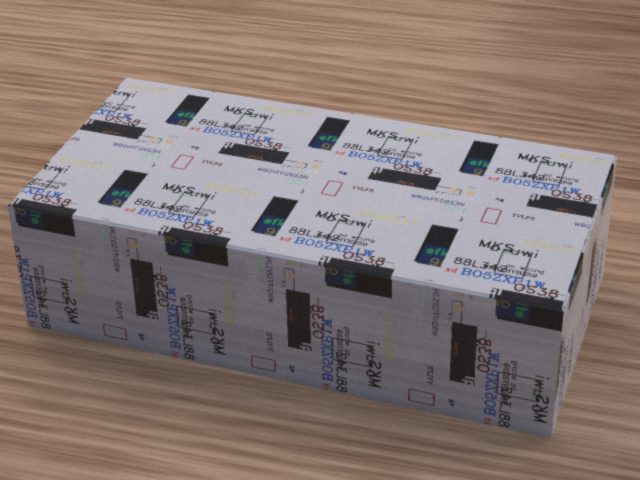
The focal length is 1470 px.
Query: Let me know whether the spot at pixel <146, 51> is farther from the camera than 10 inches. Reply YES or NO.
Result: YES
Query: Say the depth of the box at <322, 249>. A rough figure will do.
Result: 17 inches
Query: Estimate how far from the lens the spot at pixel <236, 315> is. A rough figure will do.
Result: 18 inches
Query: Give me the range from the camera to the spot at pixel <134, 166>. A rough figure will do.
Result: 19 inches
Query: Depth reading at the spot at pixel <374, 343>? A rough figure will do.
Result: 17 inches
Query: I need the actual distance from the spot at pixel <590, 195> to the box at <322, 249>, not the on-screen one. A rough figure will do.
Result: 3 inches
